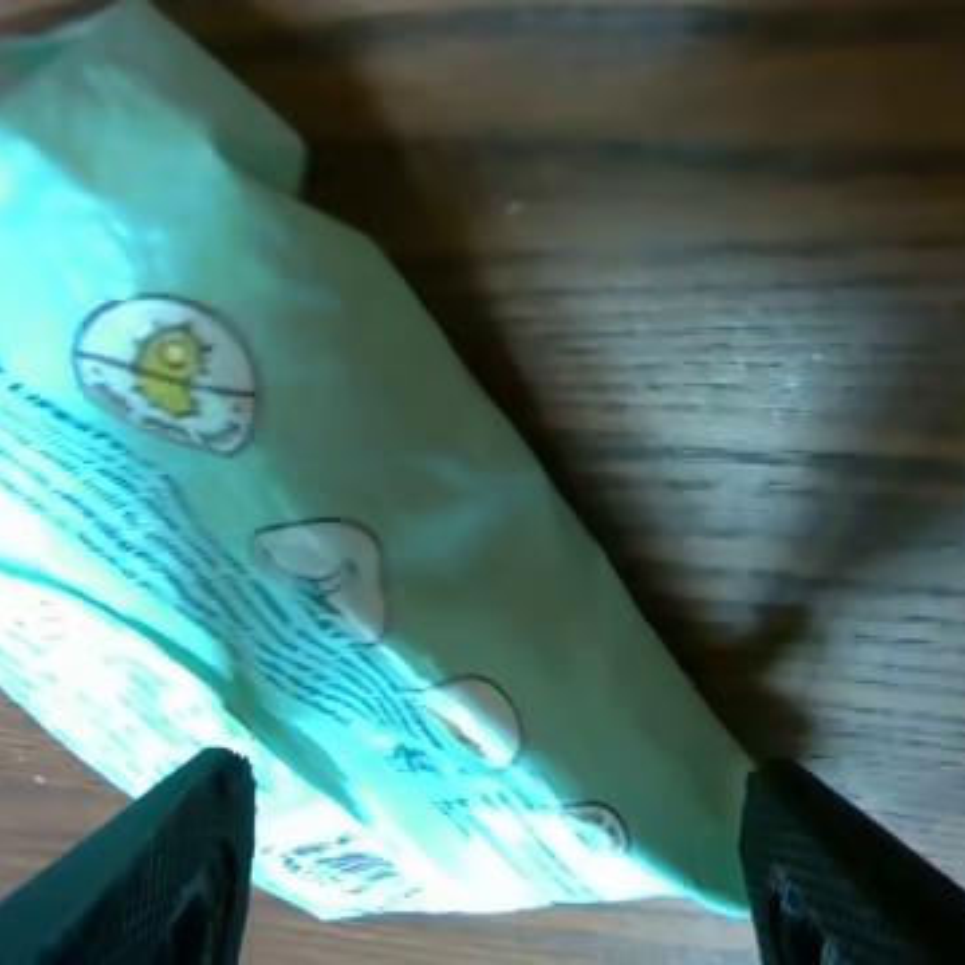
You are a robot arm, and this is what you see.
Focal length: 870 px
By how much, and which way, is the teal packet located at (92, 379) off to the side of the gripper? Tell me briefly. About 3.4 cm to the left.
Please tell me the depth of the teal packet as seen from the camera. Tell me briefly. 7.3 cm, roughly.
